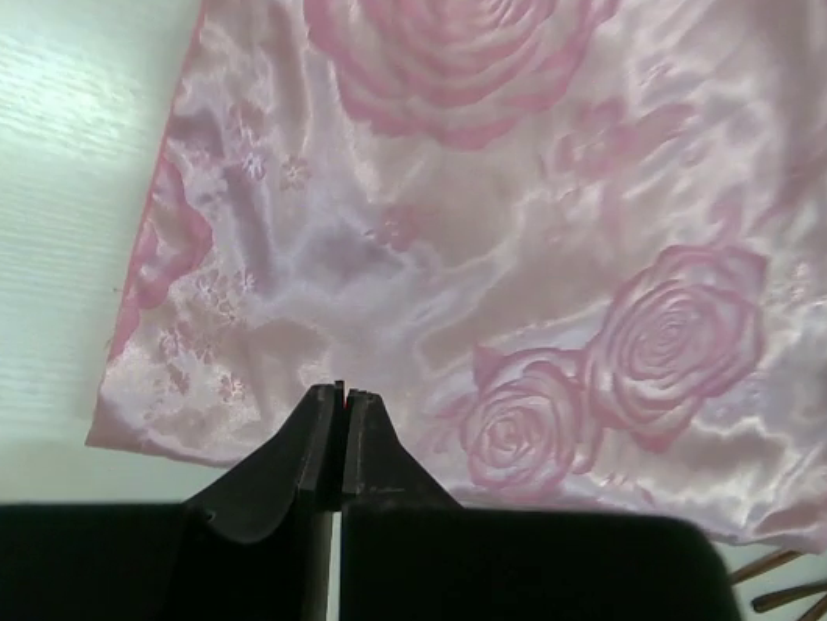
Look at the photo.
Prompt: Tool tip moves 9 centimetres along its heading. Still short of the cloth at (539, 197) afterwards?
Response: Yes

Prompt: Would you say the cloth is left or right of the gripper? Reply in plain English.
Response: Right, judging by the image.

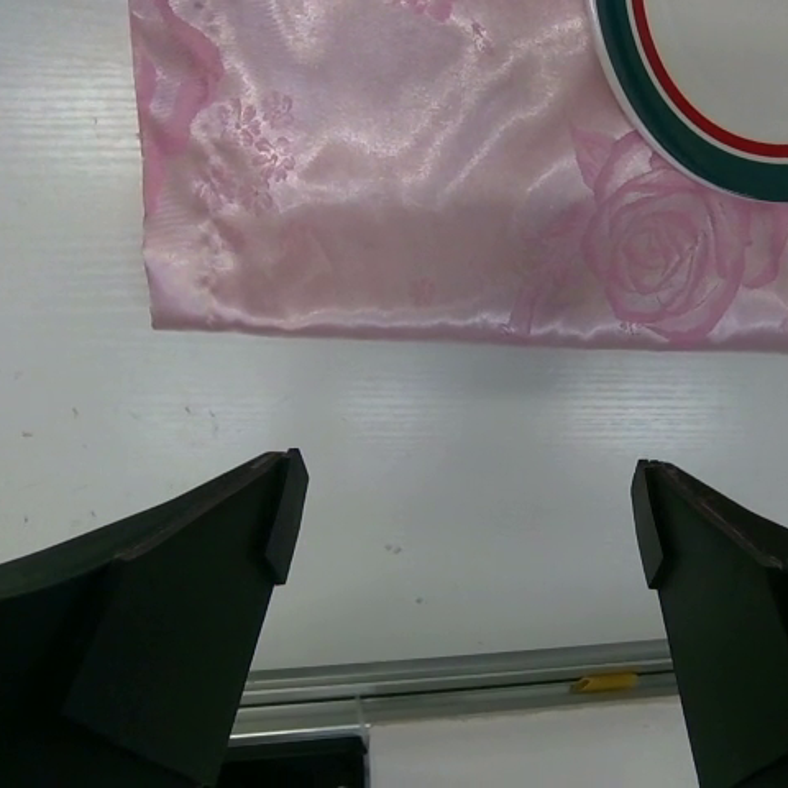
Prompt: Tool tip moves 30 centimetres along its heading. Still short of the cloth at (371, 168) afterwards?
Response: No

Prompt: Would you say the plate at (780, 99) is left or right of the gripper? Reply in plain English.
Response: Right, judging by the image.

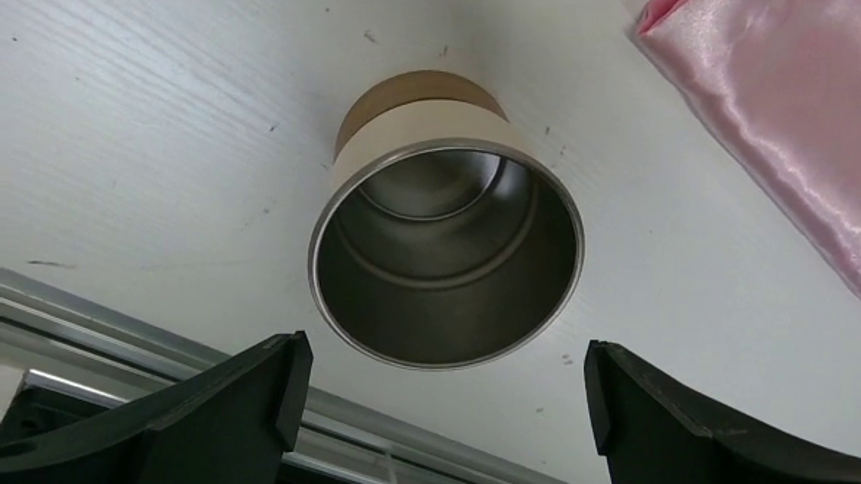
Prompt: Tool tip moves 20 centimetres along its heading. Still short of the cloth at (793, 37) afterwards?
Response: No

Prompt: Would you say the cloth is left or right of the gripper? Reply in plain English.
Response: Right, judging by the image.

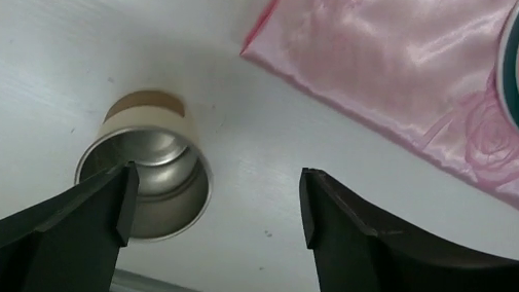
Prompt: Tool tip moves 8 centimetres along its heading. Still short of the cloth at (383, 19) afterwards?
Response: Yes

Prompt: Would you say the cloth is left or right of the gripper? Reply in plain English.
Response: Right, judging by the image.

